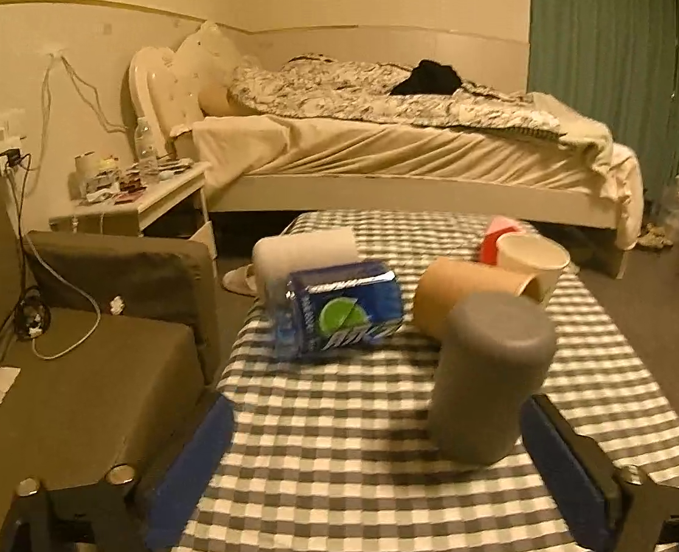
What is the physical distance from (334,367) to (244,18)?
111.38 inches

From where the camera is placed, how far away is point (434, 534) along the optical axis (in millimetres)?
174

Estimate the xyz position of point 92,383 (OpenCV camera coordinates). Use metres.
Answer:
(-0.447, 0.182, 0.545)

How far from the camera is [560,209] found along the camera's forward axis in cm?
127.3

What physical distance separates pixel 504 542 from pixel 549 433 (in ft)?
0.481

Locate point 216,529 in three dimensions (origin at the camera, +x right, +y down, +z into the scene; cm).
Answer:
(-7.8, 14.9, 17.9)

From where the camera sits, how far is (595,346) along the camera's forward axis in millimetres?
306

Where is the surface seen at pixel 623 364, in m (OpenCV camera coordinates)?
(0.273, 0.084, 0.278)

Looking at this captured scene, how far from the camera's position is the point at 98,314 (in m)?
0.716

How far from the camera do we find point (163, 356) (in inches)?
24.93

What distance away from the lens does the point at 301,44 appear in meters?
2.419

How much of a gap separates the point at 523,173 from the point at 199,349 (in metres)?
1.243

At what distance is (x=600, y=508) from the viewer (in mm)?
52

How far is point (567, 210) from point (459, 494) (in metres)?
1.413

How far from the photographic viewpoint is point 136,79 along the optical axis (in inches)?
44.30

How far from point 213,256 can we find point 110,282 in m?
0.707

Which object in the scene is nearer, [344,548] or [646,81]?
[344,548]

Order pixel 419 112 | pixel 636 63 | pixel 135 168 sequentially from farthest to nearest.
pixel 636 63 → pixel 419 112 → pixel 135 168

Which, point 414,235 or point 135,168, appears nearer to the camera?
point 414,235

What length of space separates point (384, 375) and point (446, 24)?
9.282 ft

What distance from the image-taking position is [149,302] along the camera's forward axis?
2.374ft

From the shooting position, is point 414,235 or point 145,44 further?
point 145,44

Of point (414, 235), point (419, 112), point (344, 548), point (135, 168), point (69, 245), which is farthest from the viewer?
point (419, 112)
